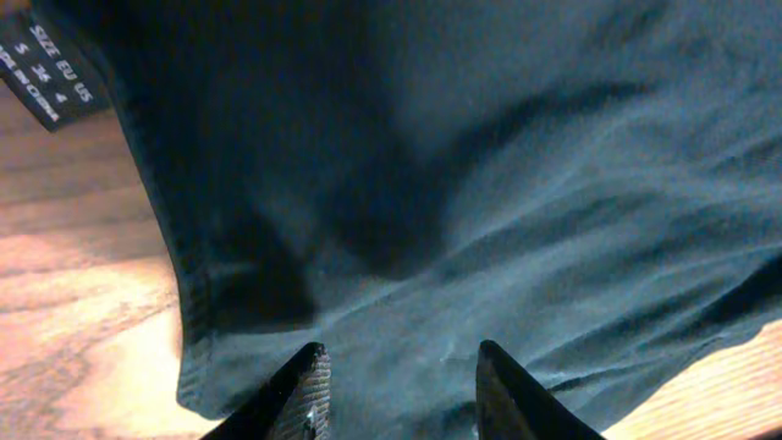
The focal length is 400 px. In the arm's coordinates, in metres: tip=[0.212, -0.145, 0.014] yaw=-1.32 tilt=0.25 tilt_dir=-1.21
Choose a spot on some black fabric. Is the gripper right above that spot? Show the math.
Black fabric: pixel (449, 175)
Going straight down, the gripper lands at: (372, 305)
Gap right in the image ≈ 0.021 m
Gap up in the image ≈ 0.038 m
Image right, in the arm's axes = (cos(yaw), sin(yaw)) = (cos(-1.32), sin(-1.32)) = (0.248, -0.969)
Image up, in the arm's axes = (-sin(yaw), cos(yaw)) = (0.969, 0.248)
Move = gap right * image right + gap up * image up = 0.021 * (0.248, -0.969) + 0.038 * (0.969, 0.248) = (0.042, -0.011) m
Goal = tip + move = (0.212, -0.145) + (0.042, -0.011) = (0.254, -0.156) m
Distance to move = sqrt(0.042^2 + (-0.011)^2) = 0.043 m
Lined up (within 0.02 m)? 0.043 >= 0.02, so no
